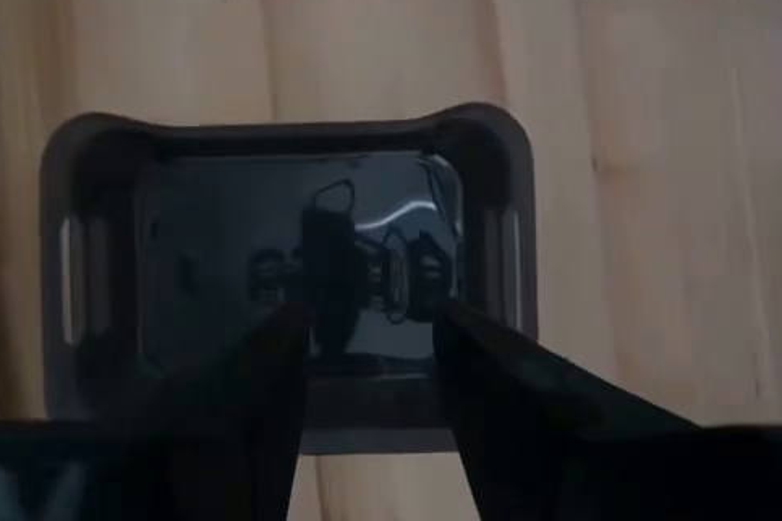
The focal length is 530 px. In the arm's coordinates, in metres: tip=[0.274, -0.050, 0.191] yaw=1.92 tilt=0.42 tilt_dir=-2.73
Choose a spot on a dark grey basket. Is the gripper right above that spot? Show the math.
Dark grey basket: pixel (282, 258)
Going straight down, the gripper lands at: (361, 292)
Error right in the image ~ -0.046 m
Error up in the image ~ 0.021 m
Image right, in the arm's axes = (cos(yaw), sin(yaw)) = (cos(1.92), sin(1.92)) = (-0.342, 0.940)
Image up, in the arm's axes = (-sin(yaw), cos(yaw)) = (-0.940, -0.342)
Move = error right * image right + error up * image up = -0.046 * (-0.342, 0.940) + 0.021 * (-0.940, -0.342) = (-0.004, -0.050) m
New position = tip + move = (0.274, -0.050) + (-0.004, -0.050) = (0.270, -0.100) m
Distance to move = sqrt((-0.004)**2 + (-0.050)**2) = 0.050 m
Lined up (within 0.02 m)? 0.050 >= 0.02, so no
